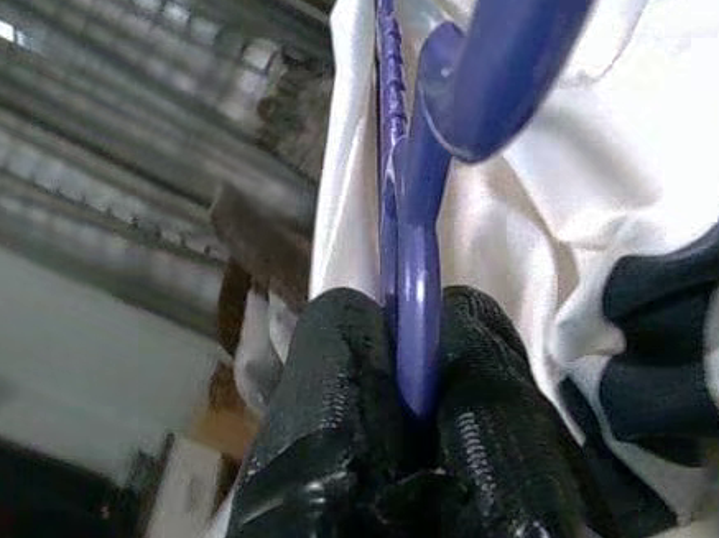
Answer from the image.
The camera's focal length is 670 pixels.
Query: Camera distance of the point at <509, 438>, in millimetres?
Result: Roughly 63 millimetres
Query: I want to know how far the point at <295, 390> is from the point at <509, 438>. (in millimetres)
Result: Roughly 22 millimetres
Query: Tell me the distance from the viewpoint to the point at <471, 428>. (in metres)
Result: Roughly 0.065 metres
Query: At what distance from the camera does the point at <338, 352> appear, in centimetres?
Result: Roughly 7.1 centimetres
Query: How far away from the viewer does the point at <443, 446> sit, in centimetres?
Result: Roughly 6.6 centimetres
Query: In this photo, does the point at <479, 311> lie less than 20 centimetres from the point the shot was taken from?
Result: Yes
